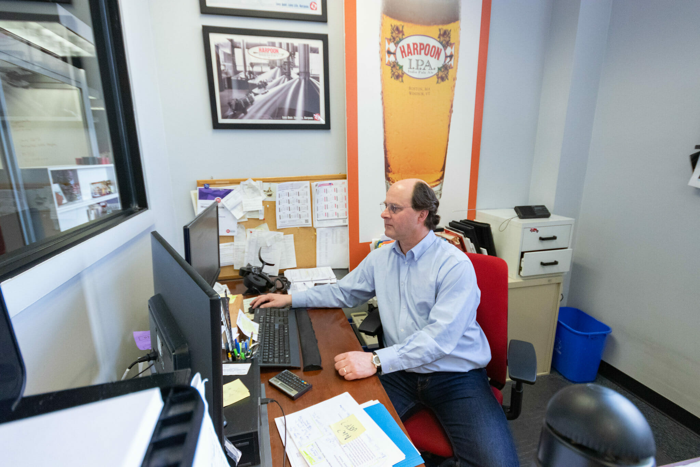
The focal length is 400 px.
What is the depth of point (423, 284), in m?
1.59
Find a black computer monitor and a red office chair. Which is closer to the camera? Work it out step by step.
Black computer monitor: pixel (192, 319), depth ≈ 81.4 cm
Red office chair: pixel (500, 354), depth ≈ 152.5 cm
Compare the depths: 81.4 < 152.5
Answer: black computer monitor
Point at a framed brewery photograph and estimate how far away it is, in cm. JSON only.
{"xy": [267, 79], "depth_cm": 201.5}
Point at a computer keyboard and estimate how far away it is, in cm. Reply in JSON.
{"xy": [277, 337], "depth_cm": 142.9}
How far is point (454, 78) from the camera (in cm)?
224.0
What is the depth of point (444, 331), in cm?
142.6
